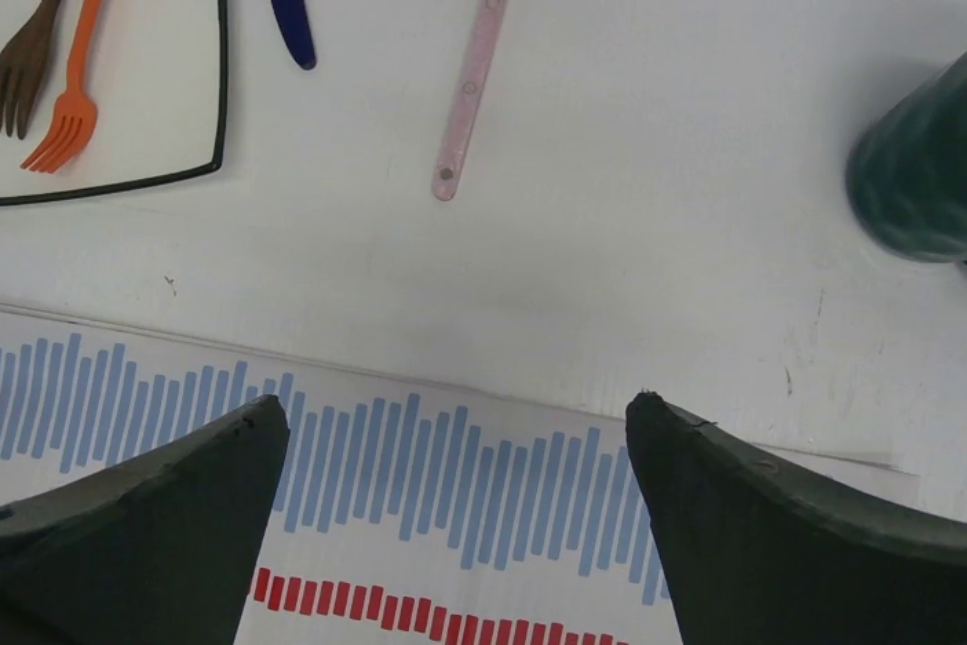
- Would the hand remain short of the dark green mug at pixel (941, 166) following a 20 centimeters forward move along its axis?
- Nope
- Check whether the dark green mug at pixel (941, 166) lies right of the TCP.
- Yep
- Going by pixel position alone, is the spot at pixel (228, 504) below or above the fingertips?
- Below
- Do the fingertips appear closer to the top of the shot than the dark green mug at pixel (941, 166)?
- Nope
